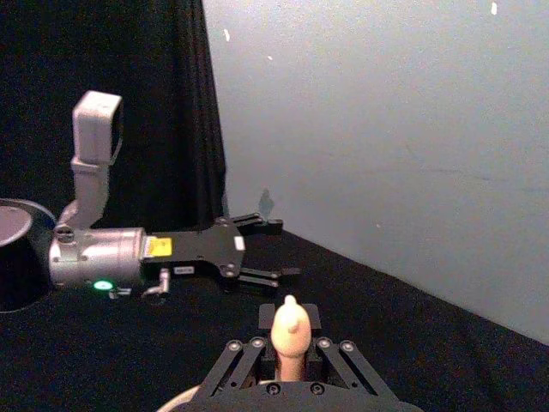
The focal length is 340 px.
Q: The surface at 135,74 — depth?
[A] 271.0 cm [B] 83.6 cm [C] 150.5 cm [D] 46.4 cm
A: [B] 83.6 cm
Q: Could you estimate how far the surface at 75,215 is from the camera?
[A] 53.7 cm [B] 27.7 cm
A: [B] 27.7 cm
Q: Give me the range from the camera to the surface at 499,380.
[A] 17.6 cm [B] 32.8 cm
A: [B] 32.8 cm
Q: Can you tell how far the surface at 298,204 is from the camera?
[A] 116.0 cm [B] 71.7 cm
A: [B] 71.7 cm
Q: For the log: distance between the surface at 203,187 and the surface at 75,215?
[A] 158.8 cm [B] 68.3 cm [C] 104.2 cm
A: [B] 68.3 cm
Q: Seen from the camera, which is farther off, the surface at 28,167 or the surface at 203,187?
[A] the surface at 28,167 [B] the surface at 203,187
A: [B] the surface at 203,187
